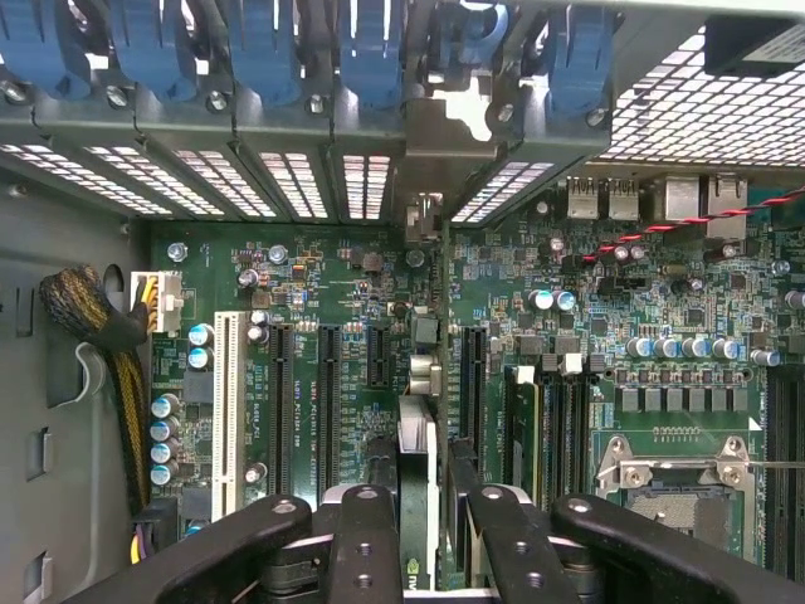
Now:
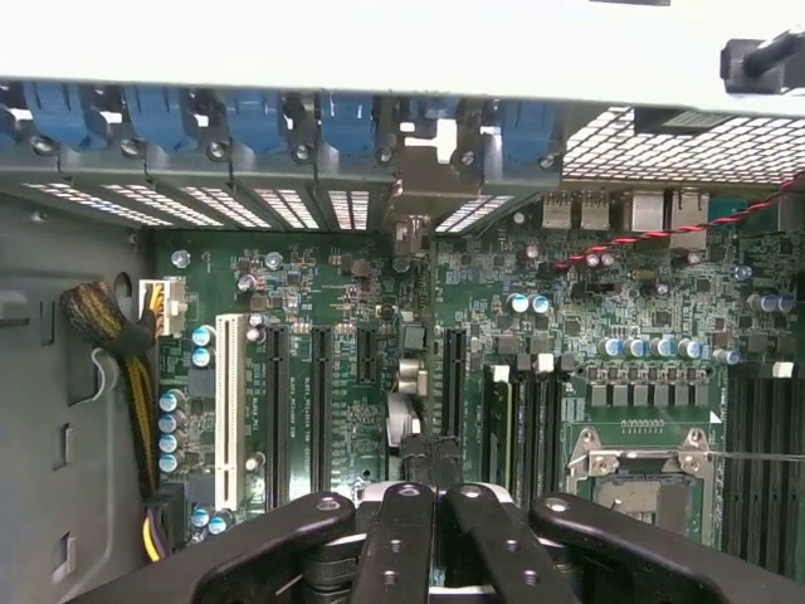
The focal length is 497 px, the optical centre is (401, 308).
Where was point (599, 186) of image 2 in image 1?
[630, 171]
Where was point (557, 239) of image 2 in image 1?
[582, 232]
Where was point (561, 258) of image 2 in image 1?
[587, 252]
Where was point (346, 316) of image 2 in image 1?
[356, 314]
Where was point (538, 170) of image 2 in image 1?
[585, 128]
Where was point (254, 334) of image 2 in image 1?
[256, 332]
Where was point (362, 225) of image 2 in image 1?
[375, 214]
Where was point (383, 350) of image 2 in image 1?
[395, 351]
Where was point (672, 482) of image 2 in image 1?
[710, 495]
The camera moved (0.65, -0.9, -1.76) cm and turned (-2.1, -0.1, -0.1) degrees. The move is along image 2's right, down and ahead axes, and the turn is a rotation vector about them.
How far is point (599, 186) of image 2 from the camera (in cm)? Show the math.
In image 1: (630, 171)
Lens distortion: small
Corrected for the turn = (630, 171) rotated by (2.1, 0.1, 0.1) degrees = (634, 151)
Shift in x = 634 - 599 = 35 px
Pixels from centre = 634 - 401 = 233 px
Depth = (focal length × move right - pixels from centre × move ahead) / shift = (497 × 0.65 - 233 × (-1.76)) / 35 = (323.05 - (-410.08)) / 35 = 733.13 / 35 = 20.9 cm
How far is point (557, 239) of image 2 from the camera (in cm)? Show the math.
In image 1: (582, 232)
Lens distortion: small
Corrected for the turn = (582, 232) rotated by (2.1, 0.1, 0.1) degrees = (584, 214)
Shift in x = 584 - 557 = 27 px
Pixels from centre = 584 - 401 = 183 px
Depth = (focal length × move right - pixels from centre × move ahead) / shift = (497 × 0.65 - 183 × (-1.76)) / 27 = (323.05 - (-322.08)) / 27 = 645.13 / 27 = 23.9 cm
